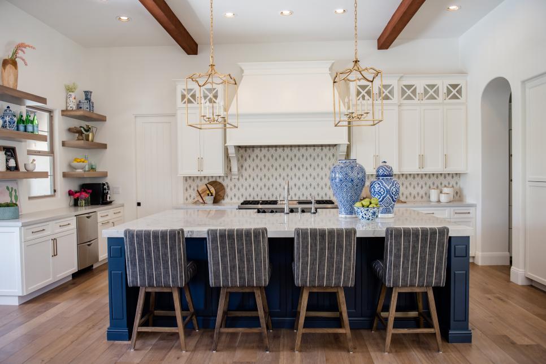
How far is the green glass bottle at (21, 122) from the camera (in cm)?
408.6
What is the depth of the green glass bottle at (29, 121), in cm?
415.2
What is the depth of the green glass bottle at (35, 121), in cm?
422.3
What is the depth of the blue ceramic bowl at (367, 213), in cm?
298.2
